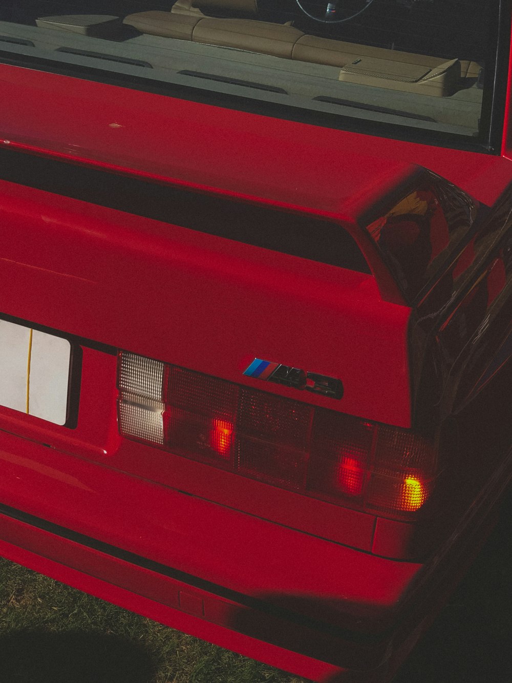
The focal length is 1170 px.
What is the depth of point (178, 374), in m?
1.534
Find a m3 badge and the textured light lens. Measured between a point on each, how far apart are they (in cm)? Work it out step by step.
M3 badge: pixel (295, 377), depth: about 144.3 cm
Textured light lens: pixel (276, 440), depth: about 151.9 cm
Difference across the image: about 8.6 cm
Depth difference = 151.9 - 144.3 = 7.6 cm
Straight-line distance = sqrt(difference across the image^2 + depth difference^2) = sqrt(8.6^2 + 7.6^2) = 11.5 cm
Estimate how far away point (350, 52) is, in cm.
196.2
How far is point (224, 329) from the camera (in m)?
1.459
